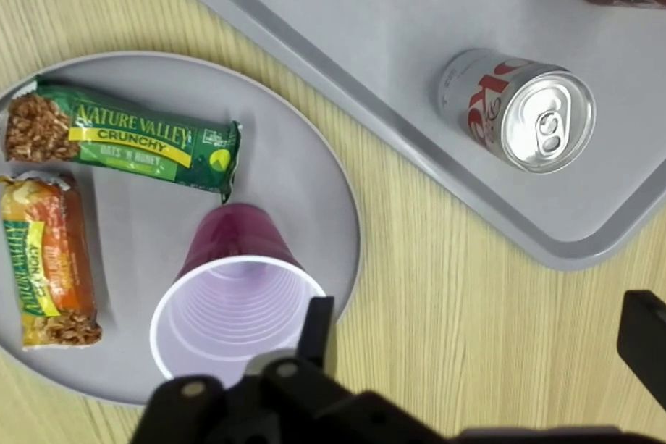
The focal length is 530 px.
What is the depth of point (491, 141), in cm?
28.8
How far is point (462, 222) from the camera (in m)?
0.413
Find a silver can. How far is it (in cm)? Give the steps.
Location: (520, 103)
Edges: (503, 159), (527, 60)
Size in pixels = sqrt((527 - 503)^2 + (159 - 60)^2) = 102 px
Physical size: about 5.5 cm
Distance = focal length * physical size / size in pixels = 530 * 5.5 / 102 = 28.6 cm
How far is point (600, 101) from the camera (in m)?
0.390
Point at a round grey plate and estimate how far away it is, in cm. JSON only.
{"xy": [144, 212], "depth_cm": 35.5}
